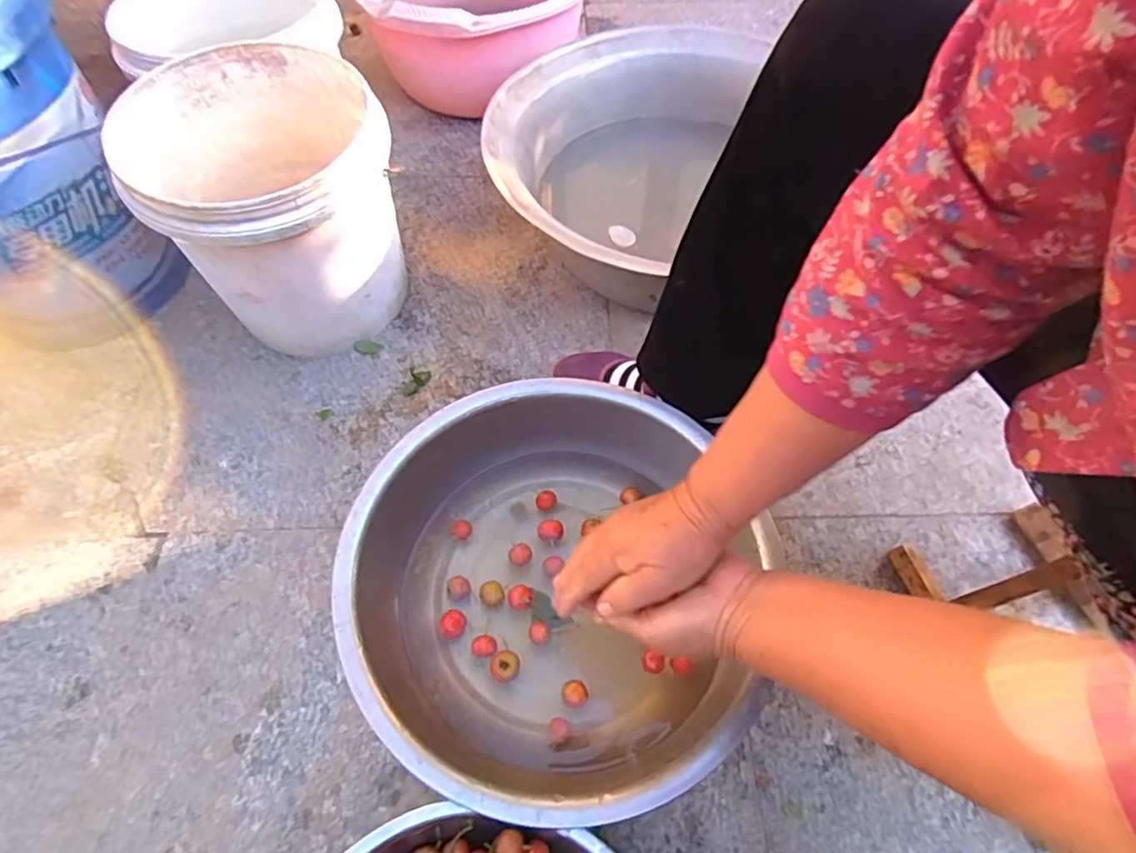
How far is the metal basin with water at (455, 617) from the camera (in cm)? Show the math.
Endpoints: (546, 379), (546, 829)
Actual span ≈ 42.4 cm
Span in the image = 829 - 379 = 450 px
Focal length ≈ 610 px
Depth = focal length × actual span / span in the image = 610 × 42.4 / 450 = 57.5 cm
